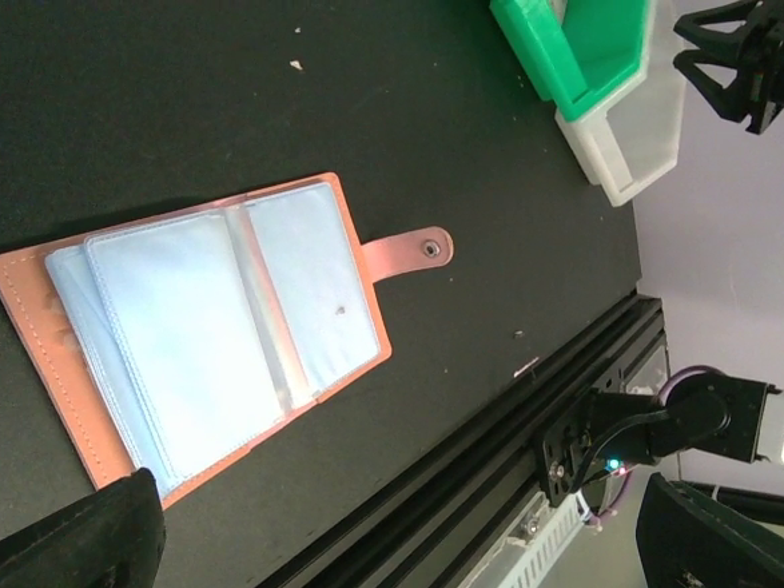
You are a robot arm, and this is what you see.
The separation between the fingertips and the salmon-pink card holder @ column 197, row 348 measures 134 mm.
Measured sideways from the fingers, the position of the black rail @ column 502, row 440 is 75 mm right.
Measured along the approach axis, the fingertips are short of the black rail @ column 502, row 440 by 252 mm.
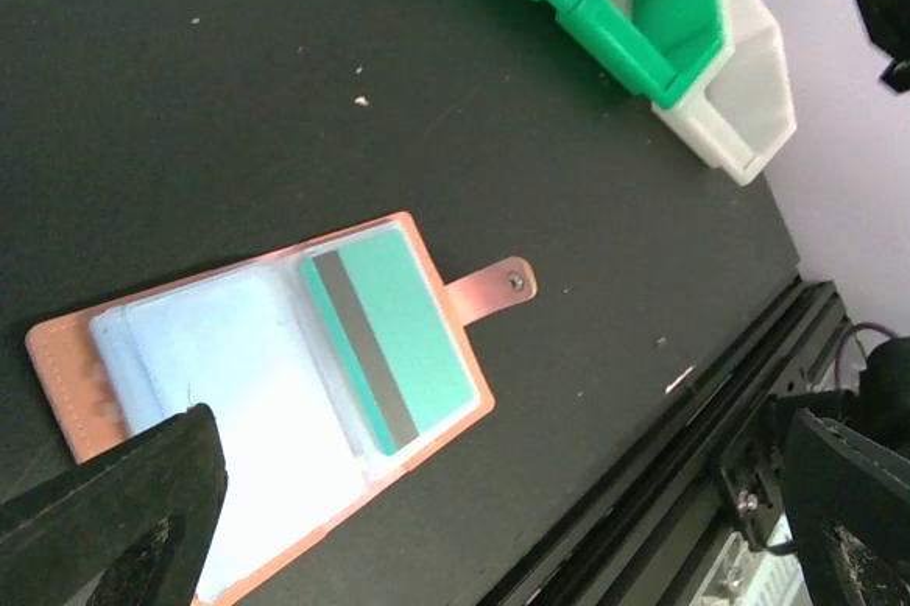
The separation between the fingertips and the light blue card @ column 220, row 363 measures 145 mm.
